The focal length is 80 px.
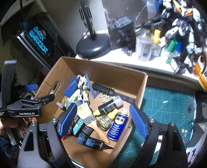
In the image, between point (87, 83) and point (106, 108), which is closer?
point (106, 108)

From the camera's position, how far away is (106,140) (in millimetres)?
233

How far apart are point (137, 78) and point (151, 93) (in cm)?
15.5

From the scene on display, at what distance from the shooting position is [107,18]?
0.549ft

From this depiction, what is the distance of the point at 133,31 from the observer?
0.557 feet

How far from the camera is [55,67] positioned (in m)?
0.300

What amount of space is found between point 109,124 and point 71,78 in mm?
299

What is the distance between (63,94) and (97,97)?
189 mm

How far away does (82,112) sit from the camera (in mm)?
255

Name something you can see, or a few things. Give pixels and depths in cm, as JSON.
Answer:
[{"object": "black hairbrush", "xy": [103, 89], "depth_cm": 33.1}, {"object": "white desk", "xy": [116, 58], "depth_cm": 24.3}, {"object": "open cardboard box", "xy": [141, 82], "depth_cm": 21.6}, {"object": "green cutting mat", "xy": [168, 103], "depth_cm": 25.3}, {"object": "paintbrush", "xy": [88, 113], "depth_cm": 25.6}]

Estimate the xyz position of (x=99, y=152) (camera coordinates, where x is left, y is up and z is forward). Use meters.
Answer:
(0.012, -0.245, 0.206)

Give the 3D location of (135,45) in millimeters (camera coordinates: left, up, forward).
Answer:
(-98, 116, 211)

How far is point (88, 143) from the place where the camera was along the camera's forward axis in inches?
8.00

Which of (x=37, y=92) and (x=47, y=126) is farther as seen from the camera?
(x=37, y=92)

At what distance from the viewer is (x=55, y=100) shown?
341 millimetres

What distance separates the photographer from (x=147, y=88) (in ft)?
1.023

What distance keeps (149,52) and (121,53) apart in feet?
0.308

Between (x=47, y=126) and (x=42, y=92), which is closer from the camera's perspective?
(x=47, y=126)
